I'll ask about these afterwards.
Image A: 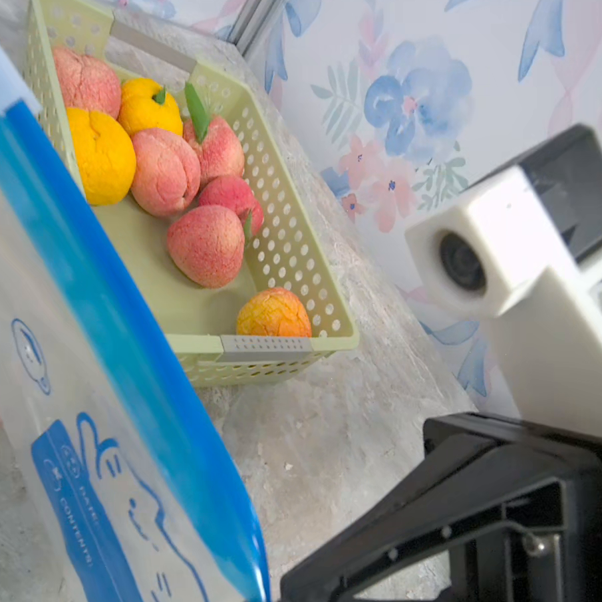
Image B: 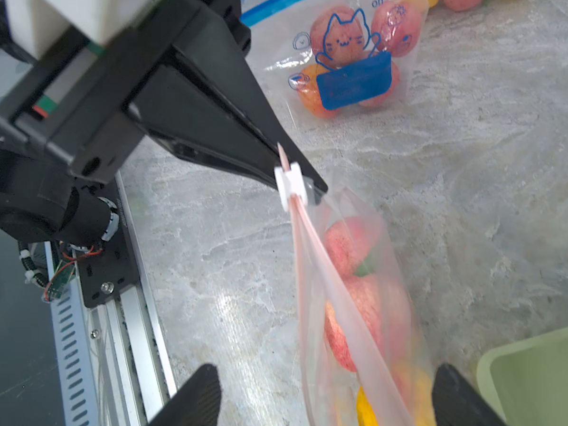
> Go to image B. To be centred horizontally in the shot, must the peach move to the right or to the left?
left
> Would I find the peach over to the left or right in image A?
left
